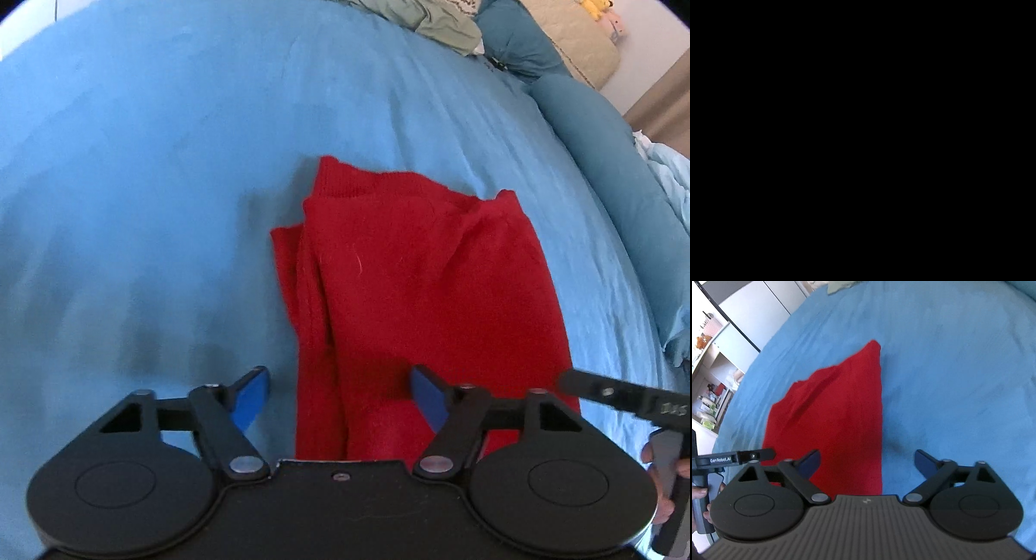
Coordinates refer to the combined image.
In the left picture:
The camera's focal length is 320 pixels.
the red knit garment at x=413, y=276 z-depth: 18.2 centimeters.
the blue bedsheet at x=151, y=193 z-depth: 15.9 centimeters.
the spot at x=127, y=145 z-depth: 16.3 centimeters.
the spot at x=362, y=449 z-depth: 13.3 centimeters.
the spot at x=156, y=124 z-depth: 17.9 centimeters.
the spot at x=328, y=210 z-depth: 18.2 centimeters.
